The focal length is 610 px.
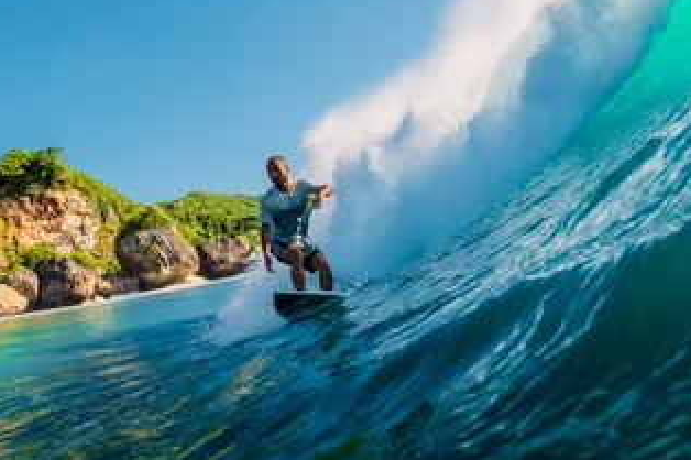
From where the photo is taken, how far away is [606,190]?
19.8 feet

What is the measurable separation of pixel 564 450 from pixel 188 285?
67142mm

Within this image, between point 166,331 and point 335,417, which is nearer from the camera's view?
point 335,417

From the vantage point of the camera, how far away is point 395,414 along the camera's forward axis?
366 centimetres

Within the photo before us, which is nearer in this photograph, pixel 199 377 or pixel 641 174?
pixel 641 174

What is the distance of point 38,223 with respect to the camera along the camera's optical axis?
59121 millimetres

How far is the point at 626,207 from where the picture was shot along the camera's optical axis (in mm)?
4954

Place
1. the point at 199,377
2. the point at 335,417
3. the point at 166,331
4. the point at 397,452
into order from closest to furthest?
the point at 397,452 < the point at 335,417 < the point at 199,377 < the point at 166,331

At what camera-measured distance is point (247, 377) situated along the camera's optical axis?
605cm

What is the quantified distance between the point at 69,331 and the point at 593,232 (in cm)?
1921

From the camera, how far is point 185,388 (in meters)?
6.30

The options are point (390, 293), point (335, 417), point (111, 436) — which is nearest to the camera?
point (335, 417)

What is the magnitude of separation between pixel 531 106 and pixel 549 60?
2.62ft

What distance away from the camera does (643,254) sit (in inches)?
148

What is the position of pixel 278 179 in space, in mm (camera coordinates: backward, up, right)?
(-8363, 692, -963)

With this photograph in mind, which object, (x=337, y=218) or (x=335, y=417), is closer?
(x=335, y=417)

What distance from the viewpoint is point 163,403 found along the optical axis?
572 cm

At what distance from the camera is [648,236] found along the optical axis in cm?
393

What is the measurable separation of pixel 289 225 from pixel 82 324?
17702 millimetres

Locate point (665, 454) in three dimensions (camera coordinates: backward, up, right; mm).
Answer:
(-2268, -754, 1042)

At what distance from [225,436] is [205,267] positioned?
72969 millimetres

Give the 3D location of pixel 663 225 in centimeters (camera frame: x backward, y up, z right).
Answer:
(-395, 2, 180)

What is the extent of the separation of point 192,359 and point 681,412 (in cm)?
687
